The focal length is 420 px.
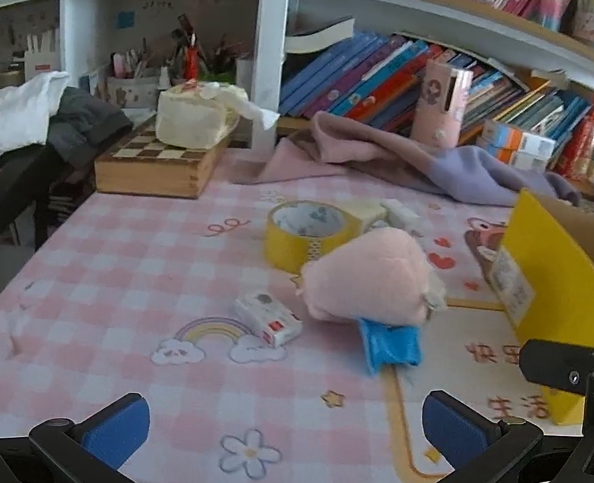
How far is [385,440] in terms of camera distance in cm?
26.4

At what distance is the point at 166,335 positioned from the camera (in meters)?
0.327

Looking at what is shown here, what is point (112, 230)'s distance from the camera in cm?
45.3

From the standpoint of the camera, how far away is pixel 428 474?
0.794 feet

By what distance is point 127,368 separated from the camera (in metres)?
0.291

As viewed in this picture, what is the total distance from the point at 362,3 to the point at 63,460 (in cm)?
95.1

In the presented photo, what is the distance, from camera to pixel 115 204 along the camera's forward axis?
50.7 cm

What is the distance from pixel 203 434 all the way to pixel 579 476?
9.51 inches

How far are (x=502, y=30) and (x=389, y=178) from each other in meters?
0.416

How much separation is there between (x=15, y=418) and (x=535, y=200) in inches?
19.41

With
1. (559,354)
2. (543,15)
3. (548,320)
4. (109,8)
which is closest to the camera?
(559,354)

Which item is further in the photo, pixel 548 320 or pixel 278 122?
pixel 278 122

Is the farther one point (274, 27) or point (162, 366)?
point (274, 27)

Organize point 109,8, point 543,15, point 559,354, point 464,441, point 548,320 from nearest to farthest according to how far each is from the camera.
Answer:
point 464,441
point 559,354
point 548,320
point 543,15
point 109,8

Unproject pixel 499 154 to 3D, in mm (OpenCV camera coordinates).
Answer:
(376, -171, 719)

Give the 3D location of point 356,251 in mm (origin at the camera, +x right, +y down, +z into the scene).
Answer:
(45, 7, 322)

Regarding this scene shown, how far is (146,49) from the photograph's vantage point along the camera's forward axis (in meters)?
0.862

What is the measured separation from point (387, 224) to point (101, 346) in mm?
320

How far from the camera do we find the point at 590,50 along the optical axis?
0.582m

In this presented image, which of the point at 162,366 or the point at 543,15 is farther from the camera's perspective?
the point at 543,15

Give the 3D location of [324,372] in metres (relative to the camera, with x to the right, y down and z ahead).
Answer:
(0.021, 0.100, 0.313)

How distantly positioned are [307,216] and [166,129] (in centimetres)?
23.3

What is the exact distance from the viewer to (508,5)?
2.073ft
